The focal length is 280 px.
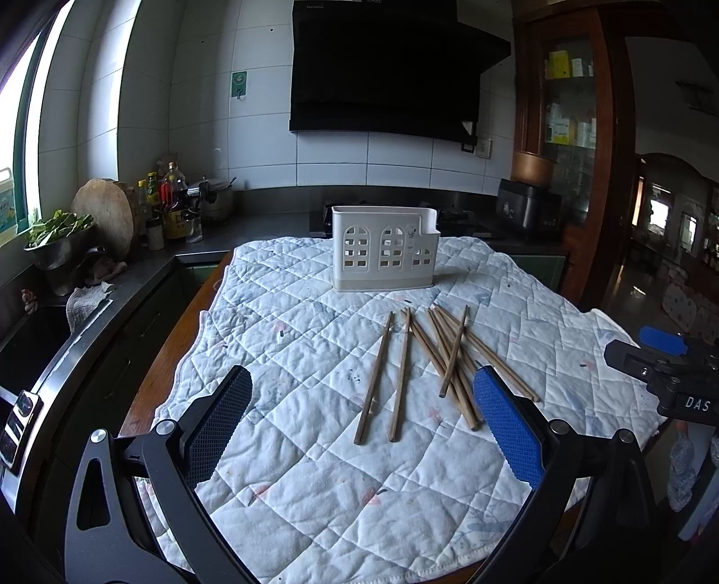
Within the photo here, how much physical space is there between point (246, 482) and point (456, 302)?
1.387 ft

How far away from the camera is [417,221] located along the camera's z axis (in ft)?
1.49

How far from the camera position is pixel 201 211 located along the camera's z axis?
3.084ft

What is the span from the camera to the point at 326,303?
18.01 inches

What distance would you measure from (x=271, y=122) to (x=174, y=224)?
63.0 cm

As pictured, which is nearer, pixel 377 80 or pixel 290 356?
pixel 290 356

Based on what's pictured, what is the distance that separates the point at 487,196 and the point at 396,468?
1.48 meters

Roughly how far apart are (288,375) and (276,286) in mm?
241

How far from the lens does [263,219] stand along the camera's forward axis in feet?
3.59

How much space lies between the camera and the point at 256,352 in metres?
0.34

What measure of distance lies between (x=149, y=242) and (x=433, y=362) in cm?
94.5

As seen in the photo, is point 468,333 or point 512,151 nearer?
point 468,333

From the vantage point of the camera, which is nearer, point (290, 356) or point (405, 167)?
point (290, 356)

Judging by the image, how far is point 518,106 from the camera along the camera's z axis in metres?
1.12

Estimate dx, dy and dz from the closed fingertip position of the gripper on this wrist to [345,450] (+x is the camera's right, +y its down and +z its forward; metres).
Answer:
(-0.016, 0.111, 0.092)

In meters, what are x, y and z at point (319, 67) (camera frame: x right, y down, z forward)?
(-0.180, -0.935, 0.871)

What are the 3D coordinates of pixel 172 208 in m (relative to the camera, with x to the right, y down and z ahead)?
(-0.659, -0.285, 0.765)

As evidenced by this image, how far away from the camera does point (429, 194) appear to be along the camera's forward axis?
51.10 inches

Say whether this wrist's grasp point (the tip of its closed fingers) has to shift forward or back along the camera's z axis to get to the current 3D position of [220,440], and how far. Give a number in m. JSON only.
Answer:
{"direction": "back", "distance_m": 0.055}

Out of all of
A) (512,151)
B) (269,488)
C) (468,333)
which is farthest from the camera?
(512,151)

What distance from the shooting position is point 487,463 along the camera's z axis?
0.20 meters

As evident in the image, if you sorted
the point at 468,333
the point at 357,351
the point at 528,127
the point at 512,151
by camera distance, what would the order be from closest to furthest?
the point at 357,351, the point at 468,333, the point at 528,127, the point at 512,151

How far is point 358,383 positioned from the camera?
0.30 meters

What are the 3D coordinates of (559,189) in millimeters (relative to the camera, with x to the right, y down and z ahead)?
(996, -513, 1076)

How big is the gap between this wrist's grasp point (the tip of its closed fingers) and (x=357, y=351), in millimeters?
226

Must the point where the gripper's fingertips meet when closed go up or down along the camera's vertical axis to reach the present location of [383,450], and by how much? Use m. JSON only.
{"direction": "down", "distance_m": 0.111}

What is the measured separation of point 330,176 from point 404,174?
1.179 feet
